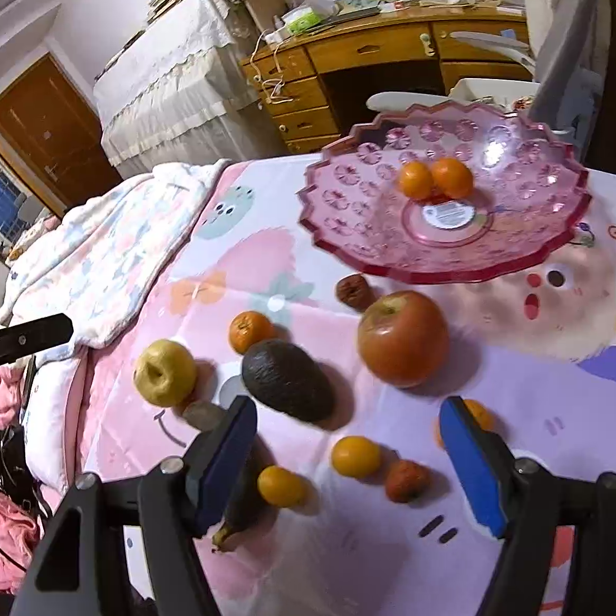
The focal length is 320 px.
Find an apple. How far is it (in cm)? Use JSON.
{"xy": [403, 334], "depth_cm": 20.2}
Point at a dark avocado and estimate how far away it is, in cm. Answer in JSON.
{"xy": [277, 372], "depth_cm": 22.6}
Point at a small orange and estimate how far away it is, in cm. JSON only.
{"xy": [251, 327], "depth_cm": 27.7}
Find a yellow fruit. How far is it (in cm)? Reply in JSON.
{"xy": [356, 458], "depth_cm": 19.9}
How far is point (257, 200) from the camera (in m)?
0.44
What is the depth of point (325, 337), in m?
0.28
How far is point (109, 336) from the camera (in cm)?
60.0
